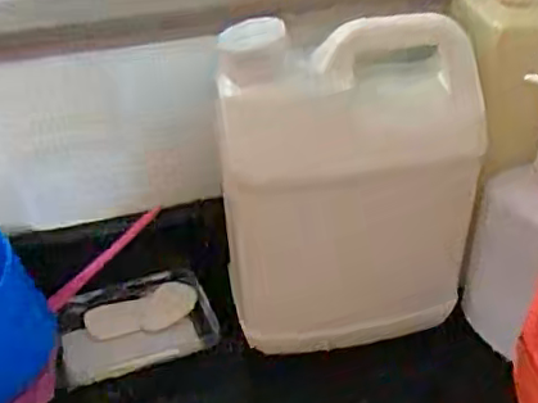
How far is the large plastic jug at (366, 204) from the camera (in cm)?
45.9
